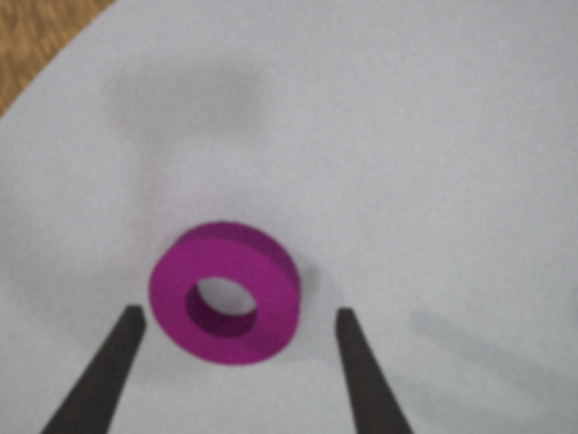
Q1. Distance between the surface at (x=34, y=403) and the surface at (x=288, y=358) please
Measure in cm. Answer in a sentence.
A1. I'd say 25.2 cm.

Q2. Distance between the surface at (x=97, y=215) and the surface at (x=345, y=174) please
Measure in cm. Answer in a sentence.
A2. I'd say 11.9 cm.

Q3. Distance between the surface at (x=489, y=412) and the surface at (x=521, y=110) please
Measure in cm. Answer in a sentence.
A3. I'd say 19.2 cm.

